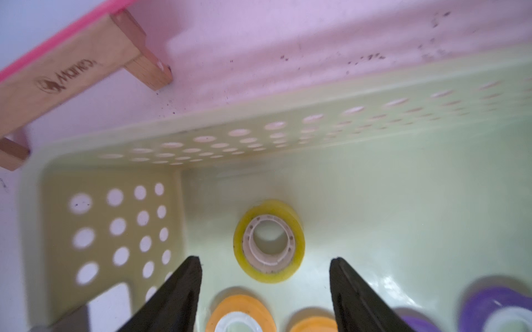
For the pale yellow-green storage box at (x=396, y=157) versus the yellow tape roll at (x=270, y=269), the item nearer the tool tip is the yellow tape roll.
